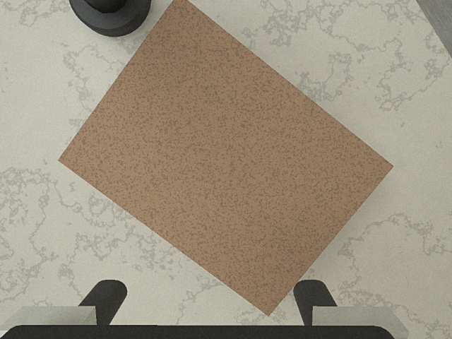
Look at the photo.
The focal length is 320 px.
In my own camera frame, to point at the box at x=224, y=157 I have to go up.
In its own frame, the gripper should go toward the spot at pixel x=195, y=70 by 2.5 centimetres left and 11.6 centimetres up.
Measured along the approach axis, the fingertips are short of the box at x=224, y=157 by 17.9 centimetres.
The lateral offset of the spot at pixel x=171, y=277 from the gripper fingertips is 6.9 centimetres left.
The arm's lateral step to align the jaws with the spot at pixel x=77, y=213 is 18.5 centimetres left.
